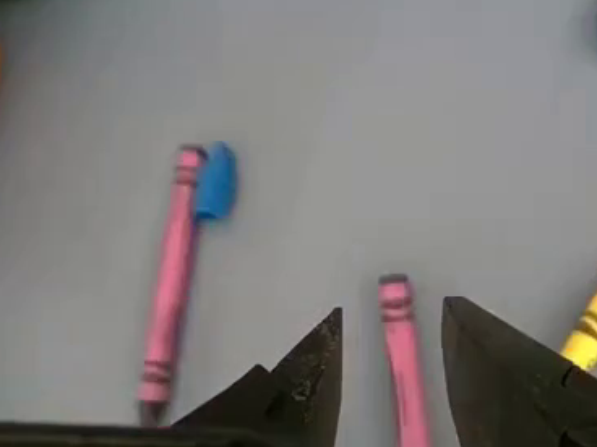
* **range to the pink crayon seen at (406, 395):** 14.1 centimeters
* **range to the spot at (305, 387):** 6.7 centimeters
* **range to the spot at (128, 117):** 18.8 centimeters
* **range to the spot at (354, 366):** 15.1 centimeters
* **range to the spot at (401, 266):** 15.5 centimeters
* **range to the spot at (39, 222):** 18.4 centimeters
